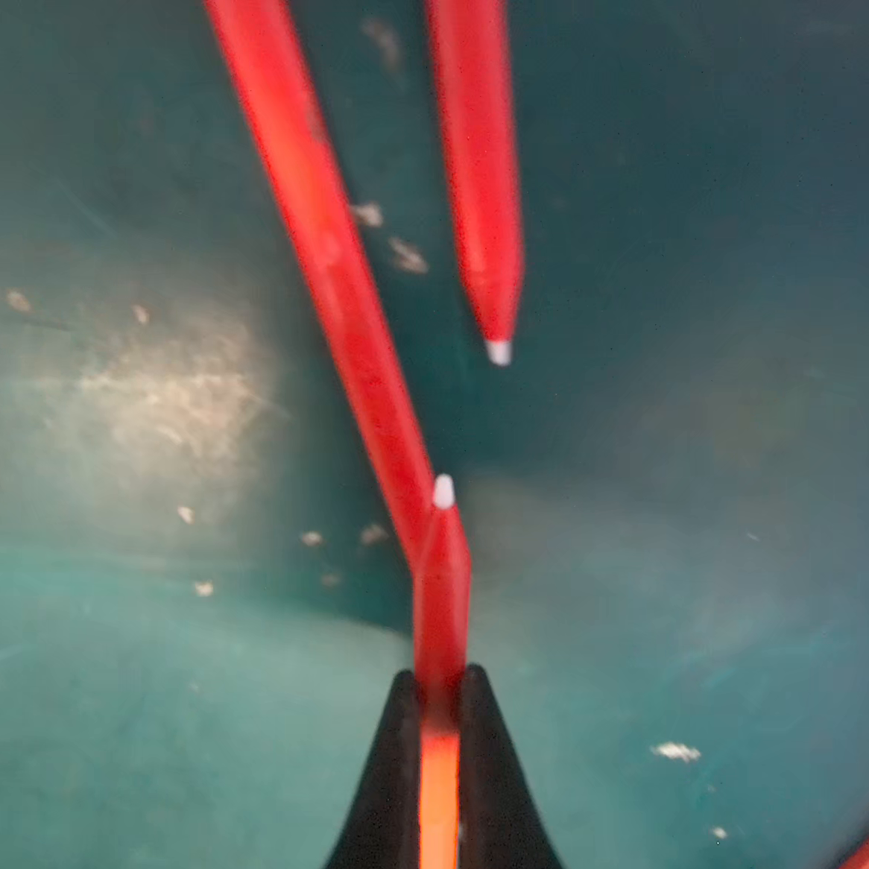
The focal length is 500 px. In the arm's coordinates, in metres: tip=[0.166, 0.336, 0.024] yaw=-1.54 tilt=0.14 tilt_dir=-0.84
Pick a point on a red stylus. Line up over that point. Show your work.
Red stylus: at (441, 588)
Going straight down, the gripper lands at: (432, 705)
Offset right in the image ≈ 0.002 m
Offset up in the image ≈ 0.025 m
Image right, in the arm's axes = (cos(yaw), sin(yaw)) = (cos(-1.54), sin(-1.54)) = (0.031, -1.000)
Image up, in the arm's axes = (-sin(yaw), cos(yaw)) = (1.000, 0.031)
Move = offset right × image right + offset up × image up = 0.002 × (0.031, -1.000) + 0.025 × (1.000, 0.031) = (0.025, -0.001) m
Target = tip + move = (0.166, 0.336) + (0.025, -0.001) = (0.191, 0.335) m
Distance to move = √(0.025² + (-0.001)²) = 0.025 m
Lined up before moving (within 0.02 m)? 0.025 ≥ 0.02, so no
